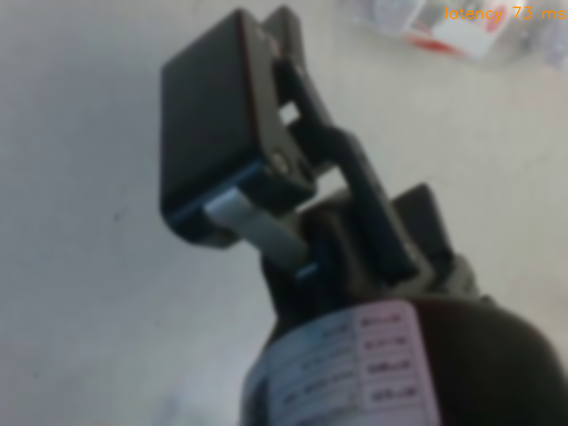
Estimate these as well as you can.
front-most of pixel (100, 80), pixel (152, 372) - Pixel (100, 80)
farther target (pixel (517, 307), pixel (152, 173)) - Pixel (517, 307)
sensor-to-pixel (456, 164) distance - 48.7 centimetres
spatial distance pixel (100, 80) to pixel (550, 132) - 30.5 centimetres
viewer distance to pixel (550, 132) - 47.5 centimetres
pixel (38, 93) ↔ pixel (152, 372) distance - 30.1 centimetres
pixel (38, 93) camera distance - 42.2 centimetres
